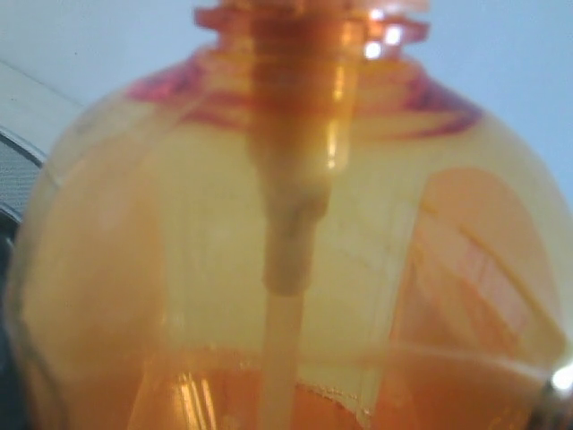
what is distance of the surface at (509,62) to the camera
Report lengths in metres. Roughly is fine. About 0.37 metres from the camera.
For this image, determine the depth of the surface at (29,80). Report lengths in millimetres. 445 millimetres, roughly.
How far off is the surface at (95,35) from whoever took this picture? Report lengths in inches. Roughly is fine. Somewhere near 17 inches.
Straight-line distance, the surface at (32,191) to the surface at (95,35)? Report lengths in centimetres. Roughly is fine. Somewhere around 25 centimetres.
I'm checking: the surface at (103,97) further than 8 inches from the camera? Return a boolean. true
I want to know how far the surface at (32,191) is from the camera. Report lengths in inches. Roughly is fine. Close to 9 inches.
